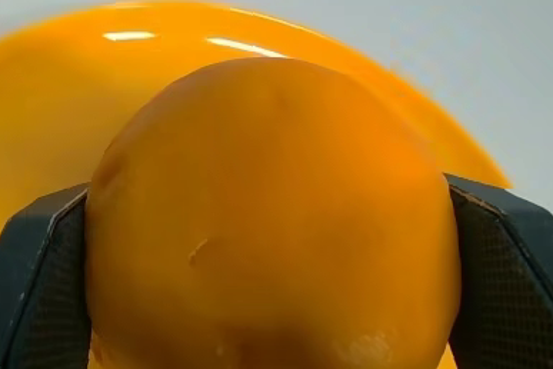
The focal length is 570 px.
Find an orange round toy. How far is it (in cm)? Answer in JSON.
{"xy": [273, 252], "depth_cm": 7.2}
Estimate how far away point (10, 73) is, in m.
0.18
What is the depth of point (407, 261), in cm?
7.5
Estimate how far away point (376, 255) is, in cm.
7.4
